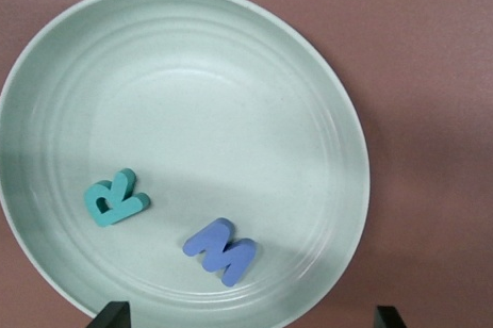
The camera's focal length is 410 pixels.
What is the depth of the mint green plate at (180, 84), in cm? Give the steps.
Physical size ≈ 19.6 cm
Edges: (6, 80), (356, 247)
Size in pixels = √((356 - 6)² + (247 - 80)²) = 388 px
Distance from the camera = focal length × physical size / size in pixels = 410 × 19.6 / 388 = 20.7 cm
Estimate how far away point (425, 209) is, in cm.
24.0
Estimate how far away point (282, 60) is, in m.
0.210
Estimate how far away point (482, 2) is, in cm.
20.7
